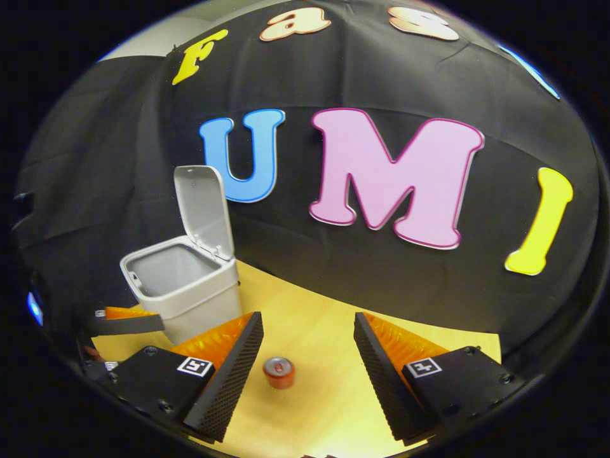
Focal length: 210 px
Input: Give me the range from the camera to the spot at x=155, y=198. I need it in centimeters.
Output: Roughly 61.0cm
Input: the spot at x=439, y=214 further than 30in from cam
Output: No
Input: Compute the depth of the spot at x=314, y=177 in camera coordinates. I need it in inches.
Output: Roughly 17.8in
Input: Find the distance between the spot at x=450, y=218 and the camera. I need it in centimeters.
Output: Roughly 33.0cm
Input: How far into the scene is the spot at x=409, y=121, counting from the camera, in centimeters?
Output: Roughly 30.0cm
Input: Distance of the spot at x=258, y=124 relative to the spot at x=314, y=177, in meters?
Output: Roughly 0.223m
